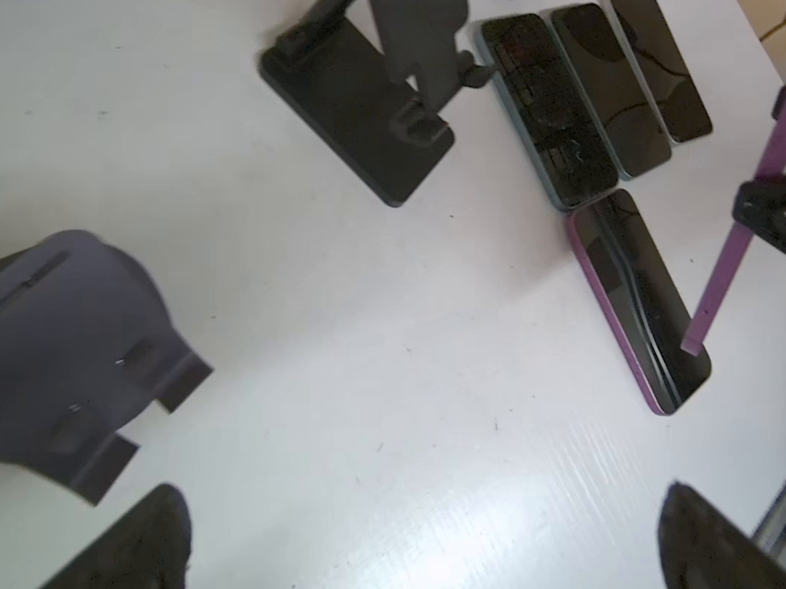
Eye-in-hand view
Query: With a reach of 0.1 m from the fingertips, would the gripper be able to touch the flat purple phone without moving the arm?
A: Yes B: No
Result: B
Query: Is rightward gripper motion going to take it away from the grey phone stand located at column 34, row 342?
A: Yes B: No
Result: A
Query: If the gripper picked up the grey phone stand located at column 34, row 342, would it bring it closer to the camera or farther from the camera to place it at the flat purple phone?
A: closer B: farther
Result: B
